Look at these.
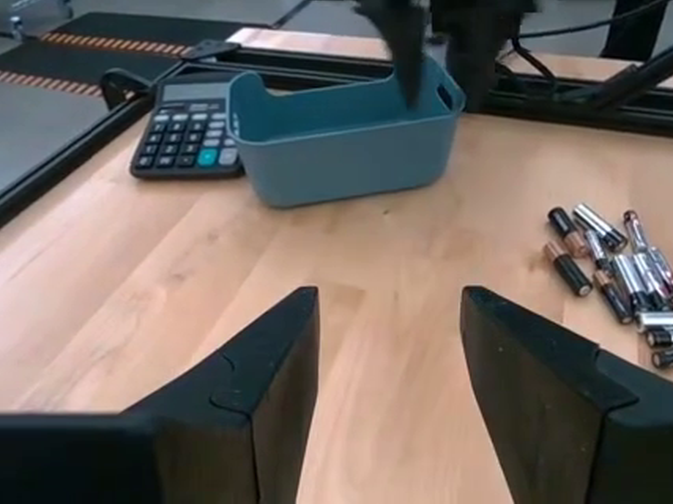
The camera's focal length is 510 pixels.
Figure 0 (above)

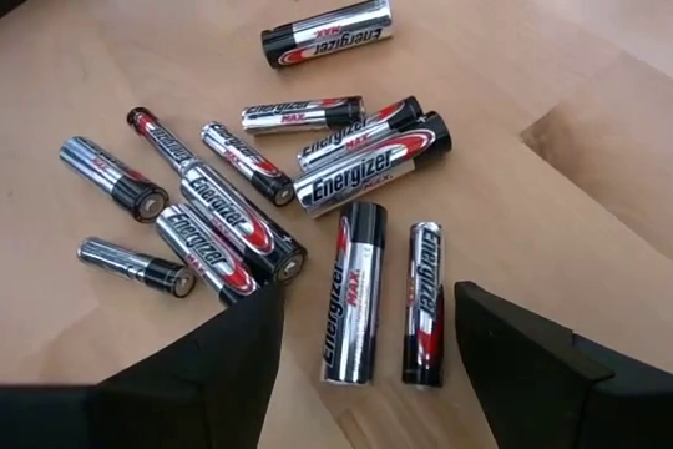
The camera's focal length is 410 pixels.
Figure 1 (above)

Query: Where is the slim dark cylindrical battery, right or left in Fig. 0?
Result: right
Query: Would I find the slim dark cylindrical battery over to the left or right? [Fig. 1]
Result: left
